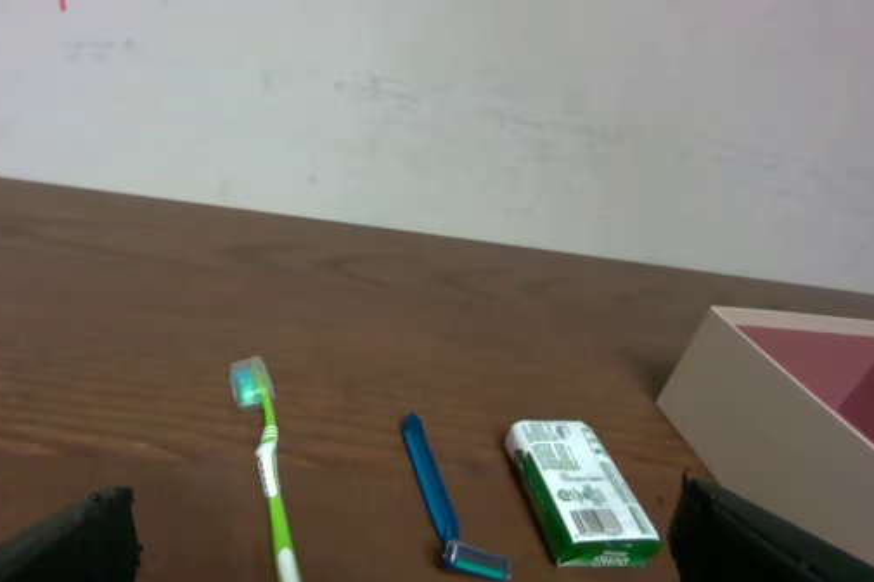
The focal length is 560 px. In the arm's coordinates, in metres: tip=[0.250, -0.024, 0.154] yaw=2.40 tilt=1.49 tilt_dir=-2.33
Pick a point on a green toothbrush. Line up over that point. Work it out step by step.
Green toothbrush: pixel (274, 494)
Going straight down, the gripper lands: below the image
Error right in the image ~ -0.027 m
Error up in the image ~ 0.134 m
Image right, in the arm's axes = (cos(yaw), sin(yaw)) = (cos(2.40), sin(2.40)) = (-0.737, 0.675)
Image up, in the arm's axes = (-sin(yaw), cos(yaw)) = (-0.675, -0.737)
Move = error right * image right + error up * image up = -0.027 * (-0.737, 0.675) + 0.134 * (-0.675, -0.737) = (-0.071, -0.117) m
Target = tip + move = (0.250, -0.024) + (-0.071, -0.117) = (0.179, -0.141) m
Distance to move = sqrt((-0.071)**2 + (-0.117)**2) = 0.137 m
Lined up before moving (within 0.02 m)? 0.137 >= 0.02, so no
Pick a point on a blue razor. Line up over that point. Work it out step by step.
Blue razor: pixel (435, 494)
Going straight down, the gripper lands: below the image
Error right in the image ~ 0.059 m
Error up in the image ~ 0.150 m
Image right, in the arm's axes = (cos(yaw), sin(yaw)) = (cos(2.40), sin(2.40)) = (-0.737, 0.675)
Image up, in the arm's axes = (-sin(yaw), cos(yaw)) = (-0.675, -0.737)
Move = error right * image right + error up * image up = 0.059 * (-0.737, 0.675) + 0.150 * (-0.675, -0.737) = (-0.145, -0.071) m
Target = tip + move = (0.250, -0.024) + (-0.145, -0.071) = (0.105, -0.095) m
Distance to move = sqrt((-0.145)**2 + (-0.071)**2) = 0.161 m
Lined up before moving (within 0.02 m)? 0.161 >= 0.02, so no
